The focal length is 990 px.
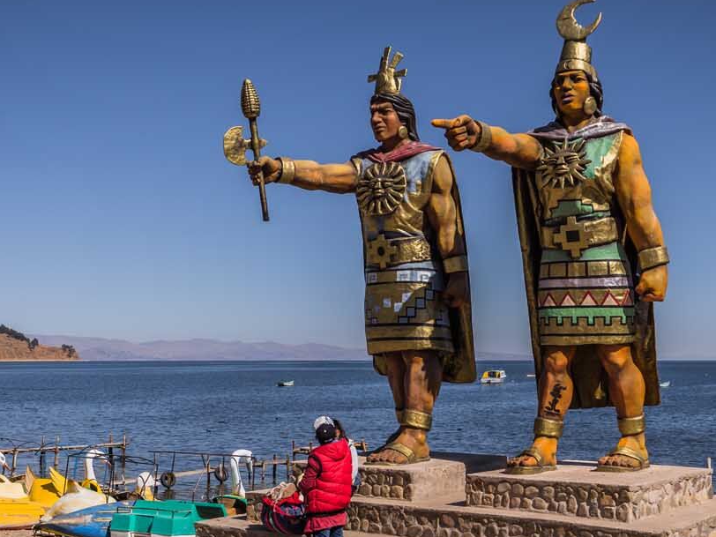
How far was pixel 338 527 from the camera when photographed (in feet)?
29.0

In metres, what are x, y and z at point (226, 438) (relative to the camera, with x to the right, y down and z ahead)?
(-6.55, 8.50, 49.11)

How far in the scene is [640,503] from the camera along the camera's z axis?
318 inches

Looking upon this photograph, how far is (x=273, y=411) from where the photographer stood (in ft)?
242

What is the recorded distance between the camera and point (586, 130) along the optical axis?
902cm

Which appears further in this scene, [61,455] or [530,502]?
[61,455]

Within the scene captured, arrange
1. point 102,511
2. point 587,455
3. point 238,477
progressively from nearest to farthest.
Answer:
point 102,511
point 238,477
point 587,455

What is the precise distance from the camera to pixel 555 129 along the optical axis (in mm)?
9224

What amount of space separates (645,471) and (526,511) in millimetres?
1200

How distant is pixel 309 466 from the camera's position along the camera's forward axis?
8.76 metres

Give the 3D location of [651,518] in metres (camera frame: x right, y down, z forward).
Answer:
(2.48, 2.10, 8.15)

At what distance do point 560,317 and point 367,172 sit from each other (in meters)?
2.60

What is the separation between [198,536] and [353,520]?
2083 mm

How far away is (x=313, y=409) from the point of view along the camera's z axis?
75.6 m

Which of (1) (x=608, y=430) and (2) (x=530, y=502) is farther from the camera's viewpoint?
(1) (x=608, y=430)

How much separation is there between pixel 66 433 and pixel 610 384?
48.0m

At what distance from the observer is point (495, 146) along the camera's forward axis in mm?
8679

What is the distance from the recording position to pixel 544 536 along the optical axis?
8222 mm

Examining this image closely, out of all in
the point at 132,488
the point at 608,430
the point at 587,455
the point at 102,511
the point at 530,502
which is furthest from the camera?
the point at 608,430

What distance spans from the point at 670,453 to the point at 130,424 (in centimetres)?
3277

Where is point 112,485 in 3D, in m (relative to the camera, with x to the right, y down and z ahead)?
(-5.88, 5.22, 23.69)

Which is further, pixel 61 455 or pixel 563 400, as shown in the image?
pixel 61 455

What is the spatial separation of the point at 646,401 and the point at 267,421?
176ft
